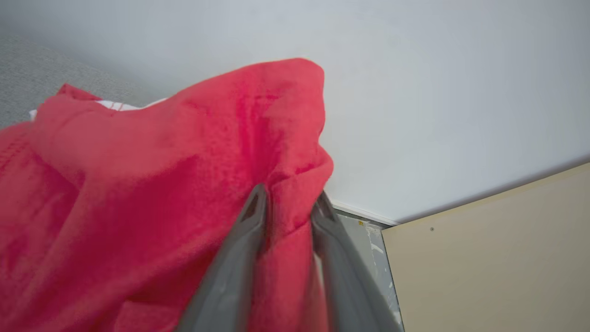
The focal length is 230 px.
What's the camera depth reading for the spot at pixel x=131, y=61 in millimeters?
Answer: 321 millimeters
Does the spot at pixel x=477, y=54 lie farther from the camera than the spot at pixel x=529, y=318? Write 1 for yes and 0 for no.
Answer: 0
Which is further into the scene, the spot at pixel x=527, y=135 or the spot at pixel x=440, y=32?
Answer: the spot at pixel x=527, y=135
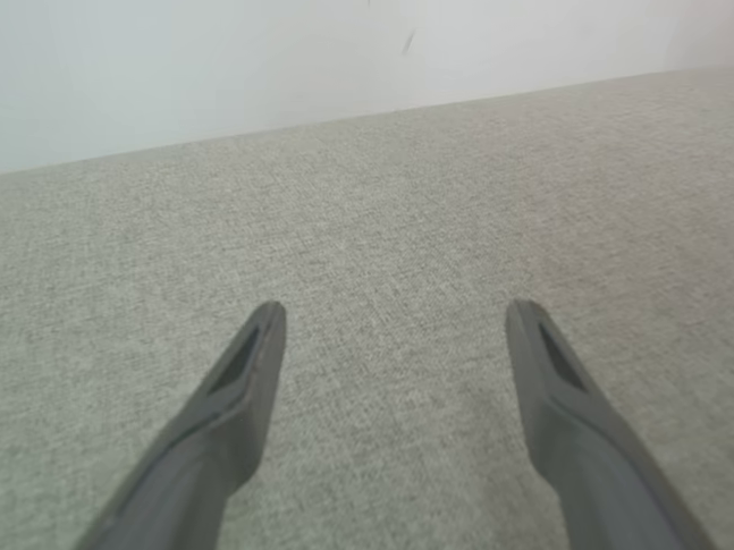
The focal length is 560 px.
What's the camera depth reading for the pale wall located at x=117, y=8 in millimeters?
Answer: 379 millimeters
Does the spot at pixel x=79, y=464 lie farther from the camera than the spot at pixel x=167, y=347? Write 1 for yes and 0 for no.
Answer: 0
